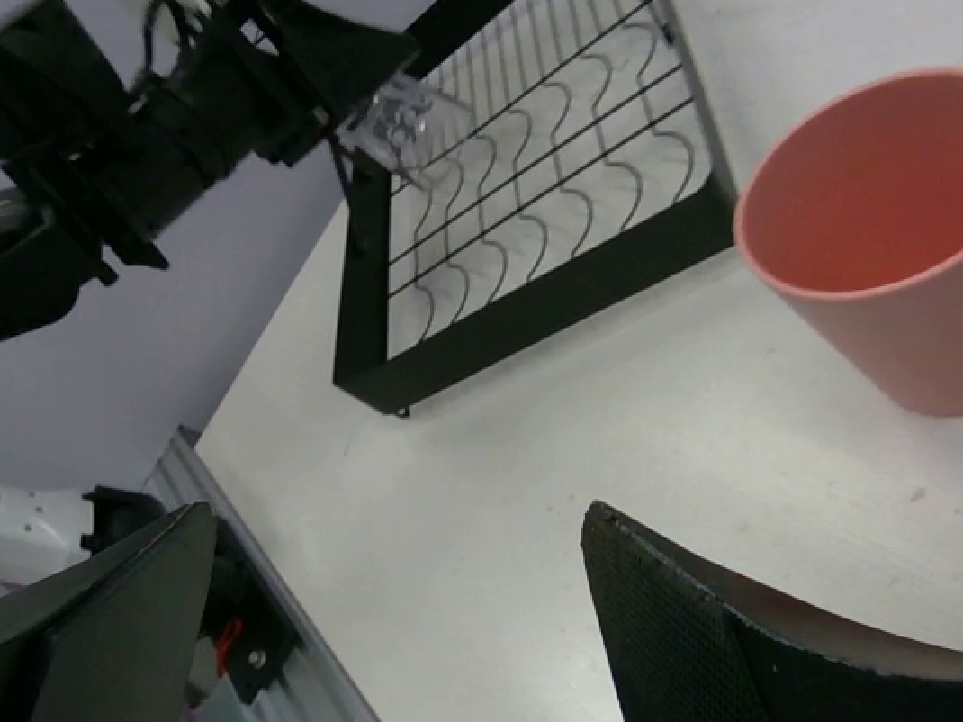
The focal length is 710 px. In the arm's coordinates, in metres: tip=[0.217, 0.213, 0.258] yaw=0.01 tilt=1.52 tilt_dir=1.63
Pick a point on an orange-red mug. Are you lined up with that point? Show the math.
Orange-red mug: pixel (848, 216)
Spot straight below the gripper: (807, 703)
Offset right in the picture ≈ 0.095 m
Offset up in the picture ≈ 0.153 m
Picture right, in the arm's axes = (cos(yaw), sin(yaw)) = (cos(0.01), sin(0.01)) = (1.000, 0.010)
Picture up, in the arm's axes = (-sin(yaw), cos(yaw)) = (-0.010, 1.000)
Move = offset right × picture right + offset up × picture up = 0.095 × (1.000, 0.010) + 0.153 × (-0.010, 1.000) = (0.093, 0.154) m
Target = tip + move = (0.217, 0.213) + (0.093, 0.154) = (0.310, 0.367) m
Distance to move = √(0.093² + 0.154²) = 0.180 m
Lined up (within 0.02 m)? 0.180 ≥ 0.02, so no
